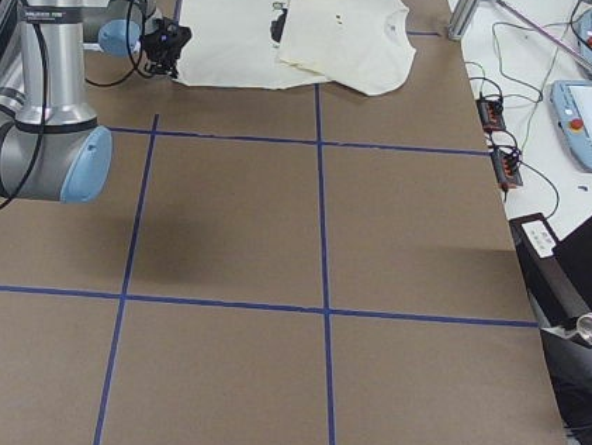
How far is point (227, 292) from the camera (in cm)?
103.0
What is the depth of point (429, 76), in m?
1.366
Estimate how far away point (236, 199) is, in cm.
115.1
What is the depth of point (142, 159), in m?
1.215
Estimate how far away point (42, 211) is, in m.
1.134
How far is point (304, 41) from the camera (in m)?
1.440
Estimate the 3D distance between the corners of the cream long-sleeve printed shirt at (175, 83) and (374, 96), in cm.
51.2
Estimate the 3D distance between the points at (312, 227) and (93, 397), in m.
0.538
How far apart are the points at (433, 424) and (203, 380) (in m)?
0.405
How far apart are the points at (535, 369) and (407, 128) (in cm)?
56.5
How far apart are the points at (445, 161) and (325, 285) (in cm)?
43.5
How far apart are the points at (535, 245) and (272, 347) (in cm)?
62.9
